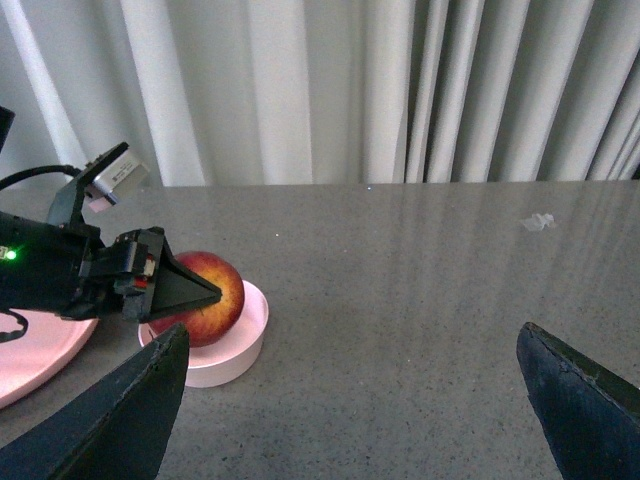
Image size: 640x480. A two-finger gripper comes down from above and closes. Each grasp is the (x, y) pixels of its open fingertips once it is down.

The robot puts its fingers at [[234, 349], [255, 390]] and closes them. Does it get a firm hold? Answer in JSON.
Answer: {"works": true}

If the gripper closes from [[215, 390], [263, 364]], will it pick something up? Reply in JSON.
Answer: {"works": false, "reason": "too_narrow"}

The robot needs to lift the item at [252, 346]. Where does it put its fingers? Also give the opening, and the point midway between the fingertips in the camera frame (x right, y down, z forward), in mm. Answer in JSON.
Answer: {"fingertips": [[195, 400], [280, 356]], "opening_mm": 84, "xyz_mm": [-72, 120, 360]}

